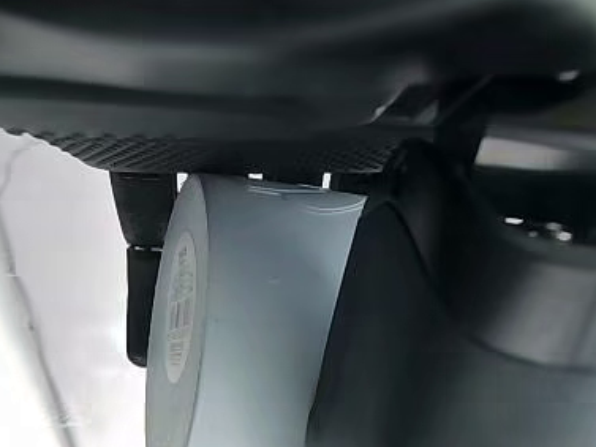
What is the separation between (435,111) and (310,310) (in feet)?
0.133

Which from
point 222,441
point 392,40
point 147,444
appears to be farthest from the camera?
point 147,444

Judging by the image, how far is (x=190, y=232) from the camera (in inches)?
3.99

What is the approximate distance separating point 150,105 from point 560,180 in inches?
2.04

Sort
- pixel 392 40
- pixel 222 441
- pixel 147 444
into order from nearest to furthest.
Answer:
1. pixel 392 40
2. pixel 222 441
3. pixel 147 444

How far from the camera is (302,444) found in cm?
8.8

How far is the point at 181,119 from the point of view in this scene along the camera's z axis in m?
0.063

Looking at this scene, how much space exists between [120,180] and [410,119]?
8.5 cm

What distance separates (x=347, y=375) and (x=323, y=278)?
0.019m

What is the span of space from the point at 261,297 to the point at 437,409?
3.5cm

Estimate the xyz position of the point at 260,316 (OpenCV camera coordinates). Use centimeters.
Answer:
(-0.7, 1.7, 8.5)

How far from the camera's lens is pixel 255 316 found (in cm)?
8.5

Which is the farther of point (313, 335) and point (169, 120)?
point (313, 335)

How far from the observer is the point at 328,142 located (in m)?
0.088

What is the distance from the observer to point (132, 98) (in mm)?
58

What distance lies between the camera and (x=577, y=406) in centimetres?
6.2

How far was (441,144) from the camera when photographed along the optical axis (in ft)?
0.219

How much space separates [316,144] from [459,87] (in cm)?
3.2

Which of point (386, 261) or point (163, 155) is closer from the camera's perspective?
point (386, 261)

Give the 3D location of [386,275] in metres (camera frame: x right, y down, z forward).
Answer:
(0.013, 0.008, 0.070)

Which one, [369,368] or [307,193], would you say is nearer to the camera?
[369,368]

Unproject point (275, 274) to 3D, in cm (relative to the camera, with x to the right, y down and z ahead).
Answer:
(-0.4, 0.9, 8.9)

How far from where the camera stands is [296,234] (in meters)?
0.094
